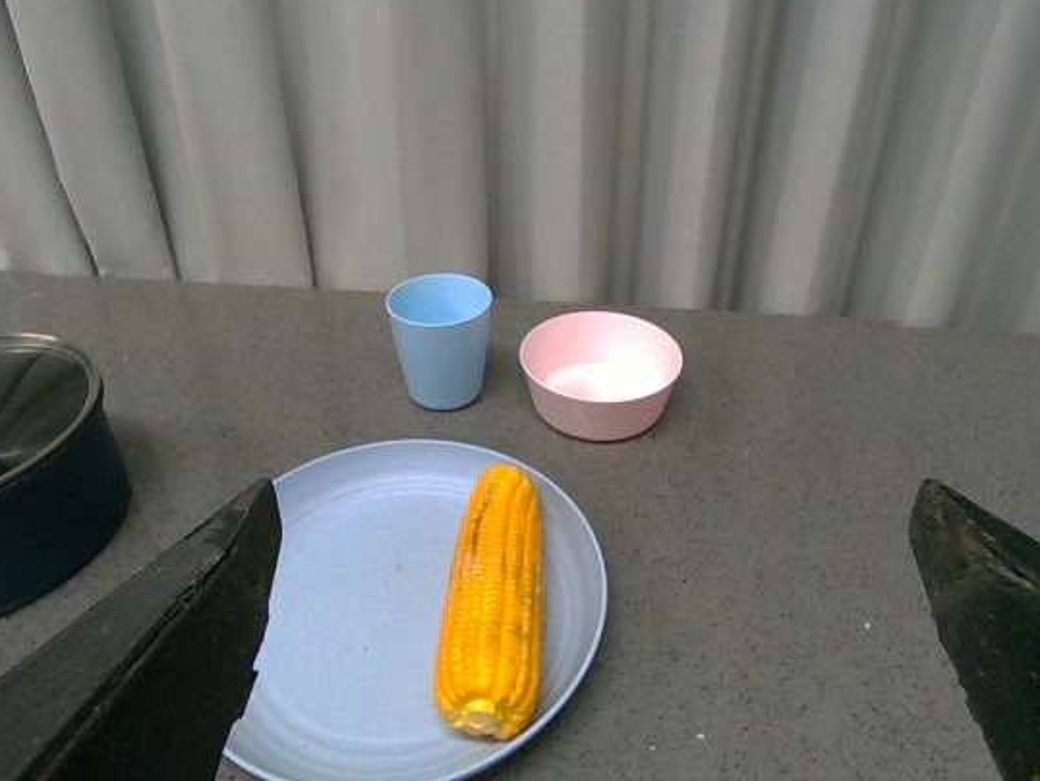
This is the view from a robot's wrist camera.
the corn grip opening - 1.8 in
